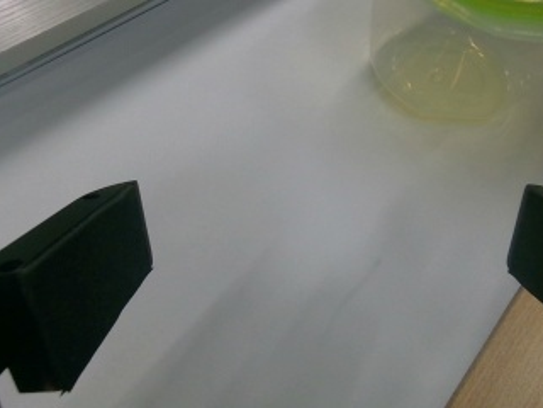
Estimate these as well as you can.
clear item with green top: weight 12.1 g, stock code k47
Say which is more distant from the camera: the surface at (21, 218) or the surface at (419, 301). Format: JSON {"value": "surface at (21, 218)"}
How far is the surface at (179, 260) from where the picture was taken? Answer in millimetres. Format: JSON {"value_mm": 140}
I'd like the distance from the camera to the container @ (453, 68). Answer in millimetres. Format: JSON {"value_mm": 191}
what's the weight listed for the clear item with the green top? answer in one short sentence its listed weight is 12.1 g.
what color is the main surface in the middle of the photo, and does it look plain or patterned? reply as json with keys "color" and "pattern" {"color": "white", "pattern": "plain"}
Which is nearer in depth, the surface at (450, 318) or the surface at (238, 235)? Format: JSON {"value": "surface at (450, 318)"}
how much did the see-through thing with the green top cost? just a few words can't tell from the photo
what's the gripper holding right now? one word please nothing
